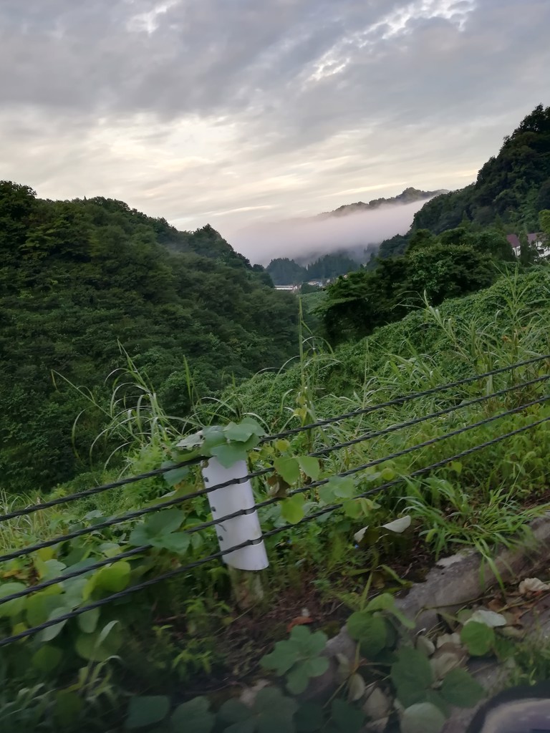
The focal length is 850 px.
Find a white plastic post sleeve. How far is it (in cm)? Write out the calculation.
Location: (238, 524)
Edge pixels: (214, 458), (251, 570)
Apparent span = √((251 − 214)² + (570 − 458)²) = 118 px
Real span ≈ 46.0 cm
Distance from the camera = focal length × real span / apparent span = 850 × 46.0 / 118 = 331.4 cm
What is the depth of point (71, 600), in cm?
296.4
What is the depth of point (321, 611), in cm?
341.2
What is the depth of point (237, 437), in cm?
326.0
